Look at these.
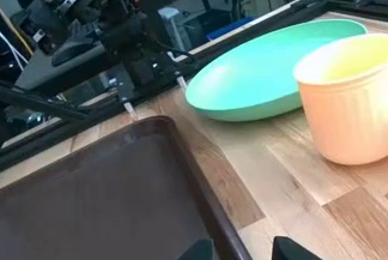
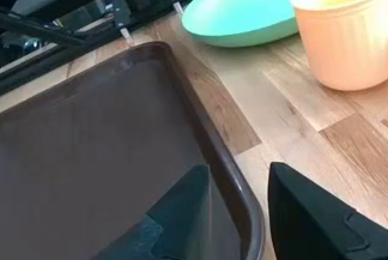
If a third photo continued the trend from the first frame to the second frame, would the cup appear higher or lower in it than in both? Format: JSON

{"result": "higher"}

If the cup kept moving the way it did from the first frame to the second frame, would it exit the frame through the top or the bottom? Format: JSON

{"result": "the top"}

